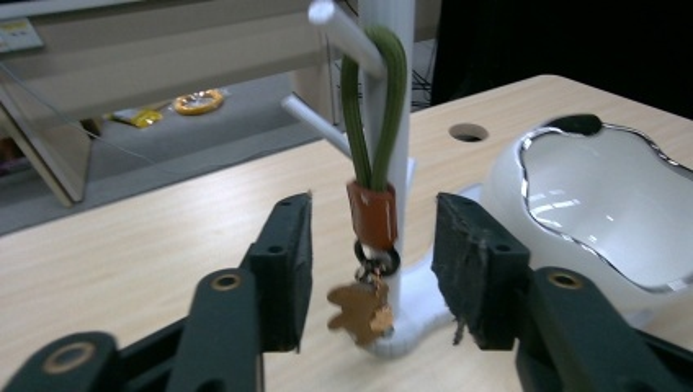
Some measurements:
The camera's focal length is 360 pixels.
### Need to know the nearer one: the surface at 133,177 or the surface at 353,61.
the surface at 353,61

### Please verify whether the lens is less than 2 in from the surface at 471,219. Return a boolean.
false

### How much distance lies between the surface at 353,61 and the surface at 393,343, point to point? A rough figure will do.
~7 in

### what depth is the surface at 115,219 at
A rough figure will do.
~14 in

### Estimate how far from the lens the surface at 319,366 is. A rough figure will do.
~9 in

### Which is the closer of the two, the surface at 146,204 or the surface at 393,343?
the surface at 393,343

